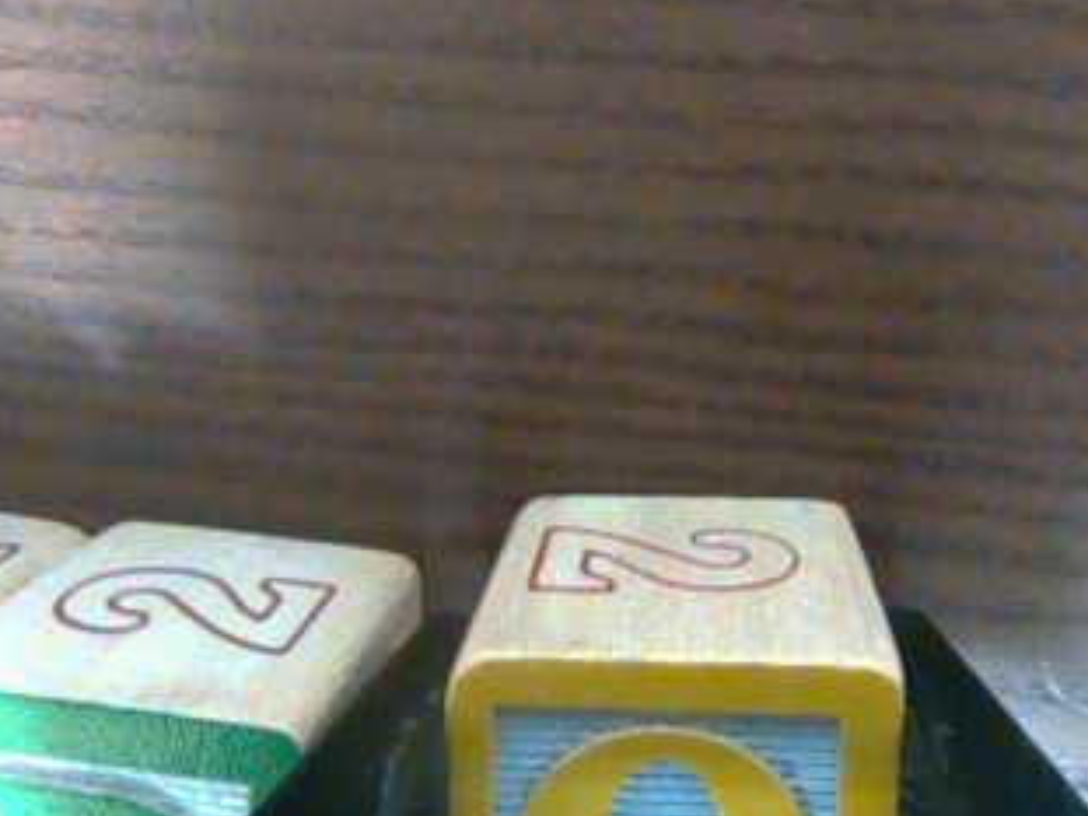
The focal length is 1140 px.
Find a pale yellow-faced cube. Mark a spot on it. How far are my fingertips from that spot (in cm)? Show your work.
Where the fingertips would meet: pixel (637, 688), depth: about 9.5 cm
Pale yellow-faced cube: pixel (676, 698), depth: about 7.1 cm
Forward = object depth - fingertip depth = 7.1 - 9.5 = -2.4 cm
Right of the fingertips: about 0.3 cm
Down from the fingertips: about -0.8 cm
Total distance = sqrt(forward^2 + right^2 + down^2) = sqrt((-2.4)^2 + 0.3^2 + (-0.8)^2) = 2.5 cm
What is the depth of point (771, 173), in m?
0.096
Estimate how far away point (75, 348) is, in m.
0.103
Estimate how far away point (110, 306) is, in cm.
10.2
